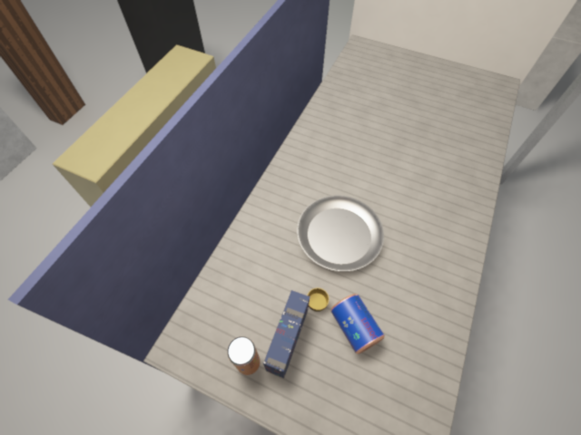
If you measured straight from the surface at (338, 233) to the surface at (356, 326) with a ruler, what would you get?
10.5 inches

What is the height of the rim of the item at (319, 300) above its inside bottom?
1.1 inches

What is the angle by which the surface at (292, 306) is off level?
0 degrees

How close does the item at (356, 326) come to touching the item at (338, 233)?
2.6 inches

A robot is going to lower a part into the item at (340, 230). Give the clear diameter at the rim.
8.7 inches

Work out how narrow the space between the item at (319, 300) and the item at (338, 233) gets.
2.2 inches

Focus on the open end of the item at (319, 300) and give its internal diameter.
1.9 inches

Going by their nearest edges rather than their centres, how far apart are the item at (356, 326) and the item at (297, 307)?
2.0 inches

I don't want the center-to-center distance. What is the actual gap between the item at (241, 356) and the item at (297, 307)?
0.7 inches

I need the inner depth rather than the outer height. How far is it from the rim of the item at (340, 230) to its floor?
0.8 inches

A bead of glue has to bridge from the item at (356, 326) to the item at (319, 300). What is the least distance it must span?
0.5 inches

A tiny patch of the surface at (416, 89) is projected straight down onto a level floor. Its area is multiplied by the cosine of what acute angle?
0 degrees

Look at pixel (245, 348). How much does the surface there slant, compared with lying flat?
0 degrees

